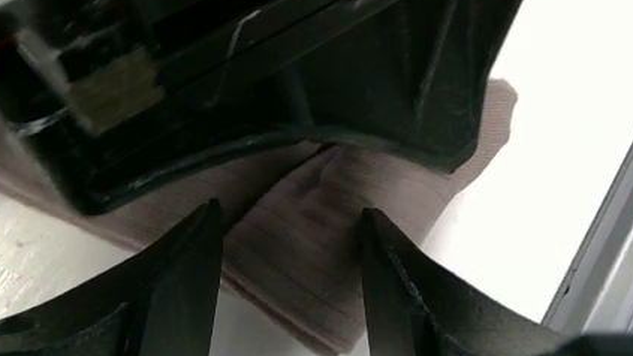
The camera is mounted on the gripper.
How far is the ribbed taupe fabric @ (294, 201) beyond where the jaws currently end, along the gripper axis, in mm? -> Something like 10mm.
